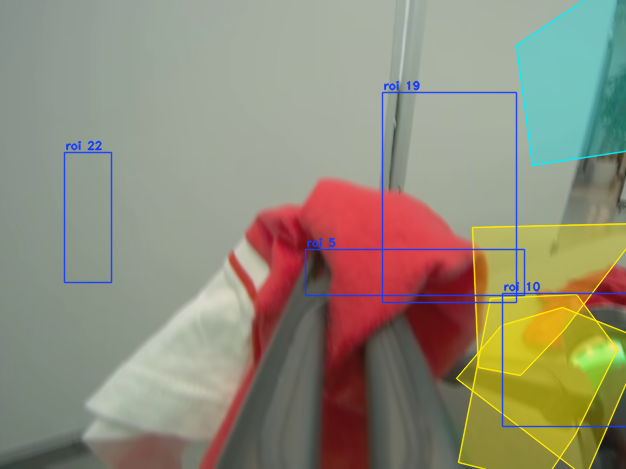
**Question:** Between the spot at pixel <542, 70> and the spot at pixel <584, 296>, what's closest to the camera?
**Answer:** The spot at pixel <584, 296>

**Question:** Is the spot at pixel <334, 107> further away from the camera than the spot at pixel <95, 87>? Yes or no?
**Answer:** Yes

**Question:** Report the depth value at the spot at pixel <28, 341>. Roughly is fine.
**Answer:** 52 centimetres

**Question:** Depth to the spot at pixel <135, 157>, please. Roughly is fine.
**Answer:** 51 centimetres

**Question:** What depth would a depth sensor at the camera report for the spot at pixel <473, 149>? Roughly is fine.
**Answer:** 87 centimetres

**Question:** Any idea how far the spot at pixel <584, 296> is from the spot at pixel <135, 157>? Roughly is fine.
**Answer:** 72 centimetres

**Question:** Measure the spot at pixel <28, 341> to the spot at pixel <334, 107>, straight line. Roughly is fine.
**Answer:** 67 centimetres

